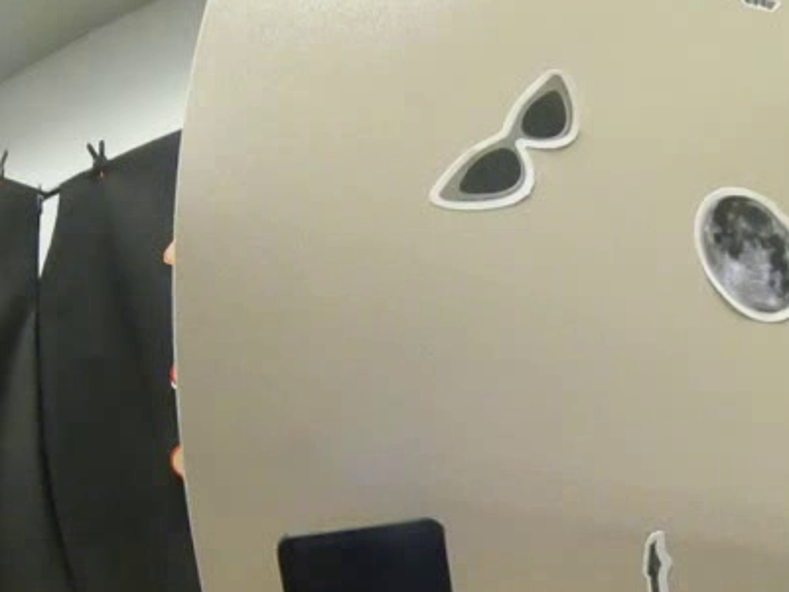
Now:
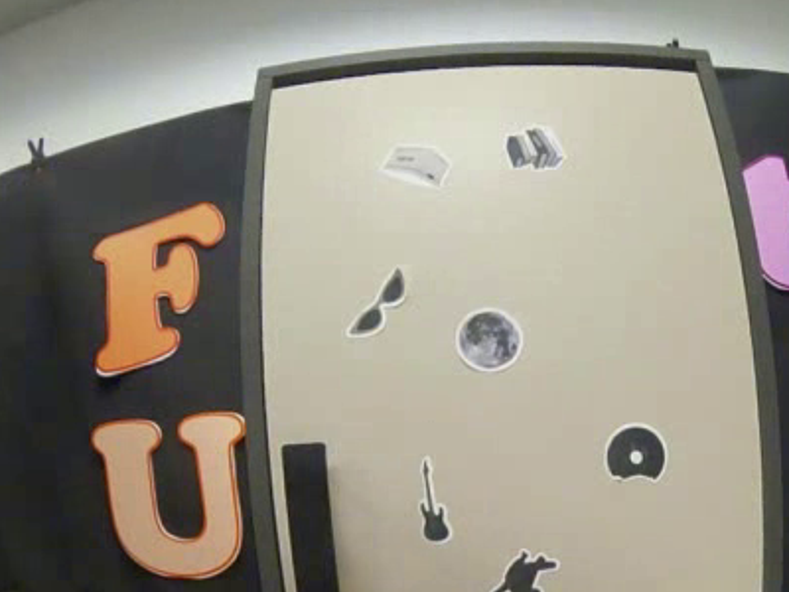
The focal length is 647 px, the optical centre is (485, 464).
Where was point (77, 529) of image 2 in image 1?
[159, 557]
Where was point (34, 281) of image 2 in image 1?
[104, 290]
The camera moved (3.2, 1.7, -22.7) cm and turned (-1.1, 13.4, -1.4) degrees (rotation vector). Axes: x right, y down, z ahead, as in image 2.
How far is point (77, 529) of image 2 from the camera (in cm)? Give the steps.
Same point in image 1: (159, 557)
Lens distortion: too large to triangulate
Depth ≈ 95.8 cm
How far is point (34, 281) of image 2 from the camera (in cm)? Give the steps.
Same point in image 1: (104, 290)
Lens distortion: too large to triangulate
Depth ≈ 95.3 cm
